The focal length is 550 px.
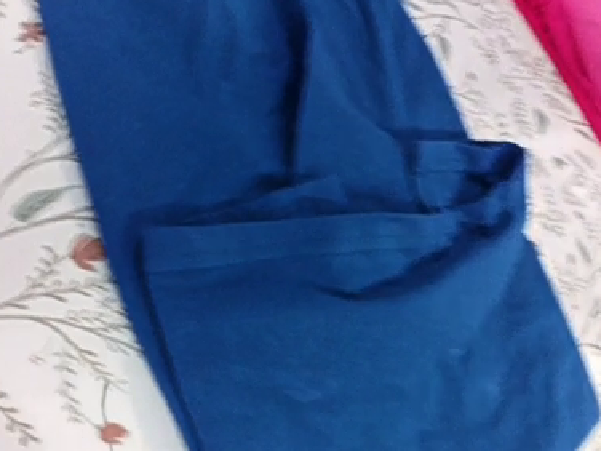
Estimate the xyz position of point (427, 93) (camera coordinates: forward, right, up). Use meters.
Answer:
(0.340, 0.082, 0.085)

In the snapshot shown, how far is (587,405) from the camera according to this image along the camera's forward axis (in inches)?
12.38

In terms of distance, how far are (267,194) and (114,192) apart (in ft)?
0.228

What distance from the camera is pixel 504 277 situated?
0.993ft

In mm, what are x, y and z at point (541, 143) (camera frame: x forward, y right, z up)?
(427, 203, 69)

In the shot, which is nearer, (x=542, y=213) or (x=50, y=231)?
(x=50, y=231)

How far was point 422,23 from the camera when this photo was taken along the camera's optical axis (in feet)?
1.288

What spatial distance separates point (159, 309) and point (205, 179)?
0.208 feet

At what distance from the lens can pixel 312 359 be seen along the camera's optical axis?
229mm

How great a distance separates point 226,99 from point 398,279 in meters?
0.120

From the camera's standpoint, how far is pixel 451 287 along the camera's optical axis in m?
0.265

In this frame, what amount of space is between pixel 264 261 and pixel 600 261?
33.2cm

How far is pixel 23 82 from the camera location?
0.722ft

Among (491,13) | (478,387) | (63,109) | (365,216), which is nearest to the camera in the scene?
(63,109)

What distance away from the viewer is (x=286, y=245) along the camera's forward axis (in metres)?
0.236

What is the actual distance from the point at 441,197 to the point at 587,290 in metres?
0.181

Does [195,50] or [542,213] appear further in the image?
[542,213]

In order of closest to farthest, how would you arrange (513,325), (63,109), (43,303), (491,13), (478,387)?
1. (43,303)
2. (63,109)
3. (478,387)
4. (513,325)
5. (491,13)

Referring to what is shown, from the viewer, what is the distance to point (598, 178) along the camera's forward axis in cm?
46.7

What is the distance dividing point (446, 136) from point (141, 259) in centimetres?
21.0

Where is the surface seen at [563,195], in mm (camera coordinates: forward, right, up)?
(418, 219, 24)

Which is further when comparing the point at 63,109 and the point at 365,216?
the point at 365,216

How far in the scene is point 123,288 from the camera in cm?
21.0
